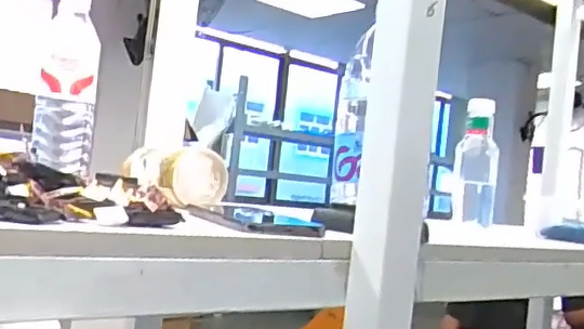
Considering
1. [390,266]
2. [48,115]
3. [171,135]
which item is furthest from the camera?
[171,135]

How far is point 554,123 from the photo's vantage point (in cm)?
135.6

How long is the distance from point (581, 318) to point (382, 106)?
1897 mm

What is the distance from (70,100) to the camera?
63.9cm

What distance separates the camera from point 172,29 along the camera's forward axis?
2.804 ft

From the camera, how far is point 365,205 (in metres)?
0.506

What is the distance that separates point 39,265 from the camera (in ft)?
1.432

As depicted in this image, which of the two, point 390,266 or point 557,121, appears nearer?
point 390,266

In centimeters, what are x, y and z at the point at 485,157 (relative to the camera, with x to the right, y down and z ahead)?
(29.7, -1.1, 95.7)

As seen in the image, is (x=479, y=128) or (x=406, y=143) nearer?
(x=406, y=143)

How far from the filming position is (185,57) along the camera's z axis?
0.852m

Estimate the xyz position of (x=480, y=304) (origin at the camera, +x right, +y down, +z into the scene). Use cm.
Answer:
(51.3, 38.1, 169.0)

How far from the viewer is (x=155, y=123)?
84.8 cm

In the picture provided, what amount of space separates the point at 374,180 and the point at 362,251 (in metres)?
0.058

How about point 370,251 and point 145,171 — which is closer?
point 370,251

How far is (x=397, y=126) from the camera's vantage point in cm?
48.7

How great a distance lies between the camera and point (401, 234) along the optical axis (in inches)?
19.17

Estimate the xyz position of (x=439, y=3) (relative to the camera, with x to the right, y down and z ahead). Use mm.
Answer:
(118, -129, 497)

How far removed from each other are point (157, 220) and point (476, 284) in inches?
54.88

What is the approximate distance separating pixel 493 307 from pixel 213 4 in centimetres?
169.8

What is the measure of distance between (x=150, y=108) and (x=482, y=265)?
3.540 ft

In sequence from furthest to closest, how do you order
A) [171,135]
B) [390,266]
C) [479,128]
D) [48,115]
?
1. [479,128]
2. [171,135]
3. [48,115]
4. [390,266]
